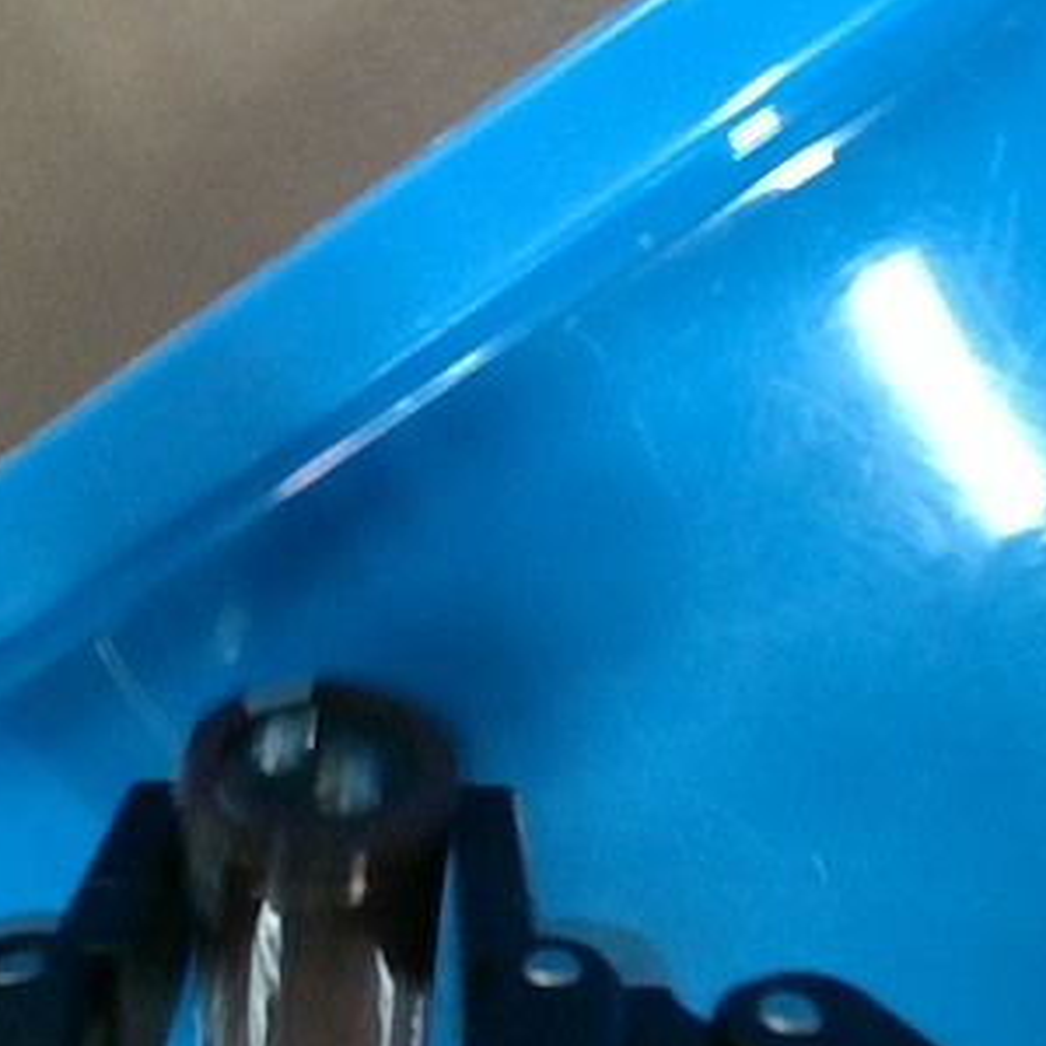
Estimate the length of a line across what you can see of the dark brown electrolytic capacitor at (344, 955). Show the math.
Actual span ≈ 2.3 cm
Edge pixels: (201, 955), (432, 955)
Span in pixels = 432 - 201 = 231 px
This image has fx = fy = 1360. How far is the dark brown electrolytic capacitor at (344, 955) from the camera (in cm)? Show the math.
Depth = focal length · actual span / span in pixels = 1360 · 2.3 / 231 = 13.5 cm
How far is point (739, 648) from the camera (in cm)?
15.7
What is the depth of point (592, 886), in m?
0.167
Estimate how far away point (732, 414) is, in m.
0.149
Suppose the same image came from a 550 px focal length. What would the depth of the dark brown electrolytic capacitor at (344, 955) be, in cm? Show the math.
Depth = focal length · actual span / span in pixels = 550 · 2.3 / 231 = 5.5 cm
